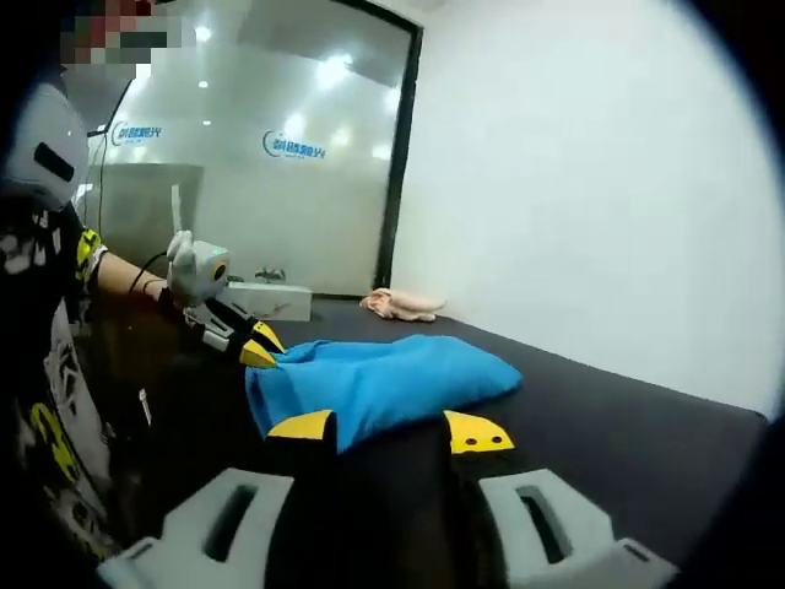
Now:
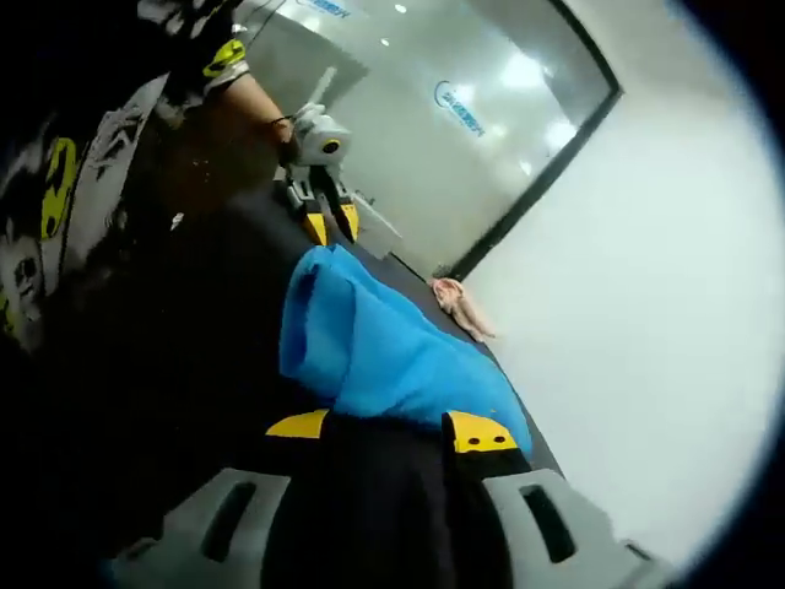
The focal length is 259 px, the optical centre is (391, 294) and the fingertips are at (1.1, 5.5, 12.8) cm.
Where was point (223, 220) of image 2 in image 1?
[175, 376]
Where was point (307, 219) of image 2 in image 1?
[243, 350]
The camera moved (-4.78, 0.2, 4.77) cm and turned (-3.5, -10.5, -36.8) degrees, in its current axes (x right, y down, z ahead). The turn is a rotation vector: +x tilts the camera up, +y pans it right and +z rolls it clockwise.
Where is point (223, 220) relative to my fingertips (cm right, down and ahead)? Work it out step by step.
In image 1: (175, 376)
Lens distortion: too large to triangulate
Depth by eye ~ 19.2 cm
Right of the camera ~ -15.2 cm
Down from the camera ~ -6.7 cm
From the fingertips = (right, down, depth) - fingertips = (-15.2, -6.7, 19.2) - (1.1, 5.5, 12.8) = (-16.3, -12.2, 6.4) cm
Would closing now pinch that exact spot? no
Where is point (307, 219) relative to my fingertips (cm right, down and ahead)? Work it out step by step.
In image 1: (243, 350)
Lens distortion: too large to triangulate
Depth by eye ~ 30.2 cm
Right of the camera ~ -10.5 cm
Down from the camera ~ -9.4 cm
From the fingertips = (right, down, depth) - fingertips = (-10.5, -9.4, 30.2) - (1.1, 5.5, 12.8) = (-11.6, -14.9, 17.4) cm
Would closing now pinch that exact spot? no
